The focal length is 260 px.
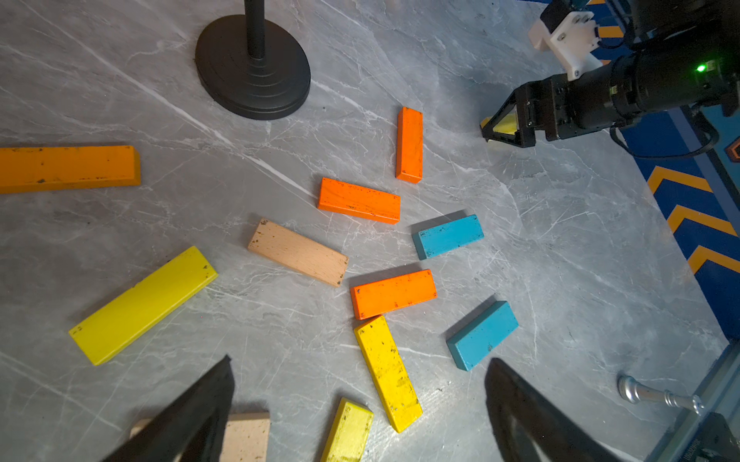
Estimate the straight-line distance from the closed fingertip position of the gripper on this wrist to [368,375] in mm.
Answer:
172

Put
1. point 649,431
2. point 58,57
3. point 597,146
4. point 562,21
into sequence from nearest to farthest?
point 58,57
point 562,21
point 649,431
point 597,146

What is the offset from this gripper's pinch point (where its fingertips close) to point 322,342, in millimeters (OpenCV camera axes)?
(-37, 49, 144)

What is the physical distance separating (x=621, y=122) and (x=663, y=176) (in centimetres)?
43.6

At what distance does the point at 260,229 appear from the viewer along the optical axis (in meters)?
0.231

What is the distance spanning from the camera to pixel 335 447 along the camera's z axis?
20.8 cm

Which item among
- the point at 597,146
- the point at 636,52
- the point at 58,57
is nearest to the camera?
the point at 58,57

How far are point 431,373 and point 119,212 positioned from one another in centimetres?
31.5

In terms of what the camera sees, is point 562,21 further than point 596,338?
No

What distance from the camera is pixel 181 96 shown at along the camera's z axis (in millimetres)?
252

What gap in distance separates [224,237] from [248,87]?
0.466 ft

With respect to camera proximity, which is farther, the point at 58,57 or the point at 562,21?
the point at 562,21

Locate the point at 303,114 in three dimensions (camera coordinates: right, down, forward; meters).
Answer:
(-0.066, -0.118, 0.292)

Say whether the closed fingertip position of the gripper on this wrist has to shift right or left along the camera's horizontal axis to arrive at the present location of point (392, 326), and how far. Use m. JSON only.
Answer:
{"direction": "right", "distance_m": 0.031}

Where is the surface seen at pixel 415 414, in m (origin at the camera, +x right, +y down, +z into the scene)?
(0.049, 0.161, 0.237)

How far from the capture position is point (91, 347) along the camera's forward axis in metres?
0.175

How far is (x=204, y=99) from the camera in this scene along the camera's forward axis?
0.259 metres

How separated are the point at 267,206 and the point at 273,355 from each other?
0.126 metres

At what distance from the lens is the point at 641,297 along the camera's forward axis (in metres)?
0.413

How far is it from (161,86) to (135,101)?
0.085ft

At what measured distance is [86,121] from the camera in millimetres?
220

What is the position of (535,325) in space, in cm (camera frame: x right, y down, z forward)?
(22.0, 11.7, 32.8)

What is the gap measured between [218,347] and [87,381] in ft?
0.269

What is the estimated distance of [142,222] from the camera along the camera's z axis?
0.706ft

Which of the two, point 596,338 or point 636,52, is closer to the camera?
point 636,52

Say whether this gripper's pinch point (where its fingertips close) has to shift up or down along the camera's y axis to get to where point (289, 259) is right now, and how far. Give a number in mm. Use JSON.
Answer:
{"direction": "up", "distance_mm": 22}

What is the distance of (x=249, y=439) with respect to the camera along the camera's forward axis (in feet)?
0.627
